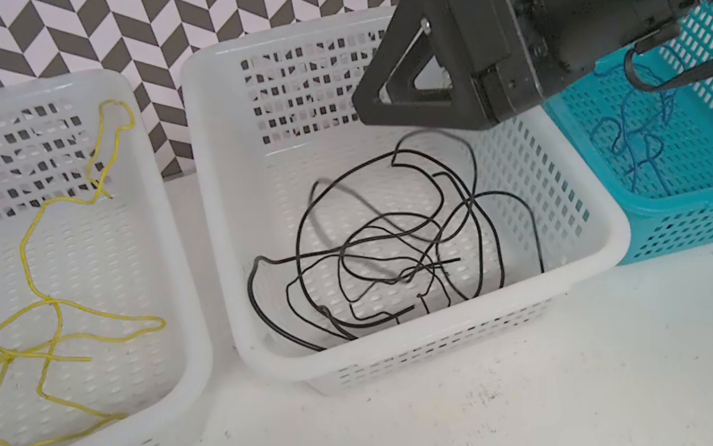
Question: The point at (308, 2) is how far from the camera? (Unit: centimetres) Roughly is fine. Answer in JSON.
Answer: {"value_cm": 57}

Question: Does the point at (562, 33) or the point at (184, 285) sit farther from the camera? Answer in JSON.
Answer: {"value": "point at (184, 285)"}

Question: Tell me the distance from the viewpoint to the point at (344, 8). (Unit: centimetres) Roughly is fine. Answer in JSON.
Answer: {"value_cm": 58}

Question: How far is the point at (214, 148) from where the picture was taken? (Unit: centimetres) Roughly is fine. Answer in JSON.
Answer: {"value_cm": 47}

Question: From this vantage point, how far off is the point at (386, 212)? (Unit: centimetres) Roughly is fine. Answer in JSON.
Answer: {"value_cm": 52}

Question: What's the distance between the point at (214, 148) and the point at (562, 33)? (Unit: centimetres) Roughly is fine. Answer in JSON.
Answer: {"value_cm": 32}

Question: How far off is the point at (330, 195) from whoever took this picture? (Unit: centimetres) Roughly is fine. Answer in JSON.
Answer: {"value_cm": 54}

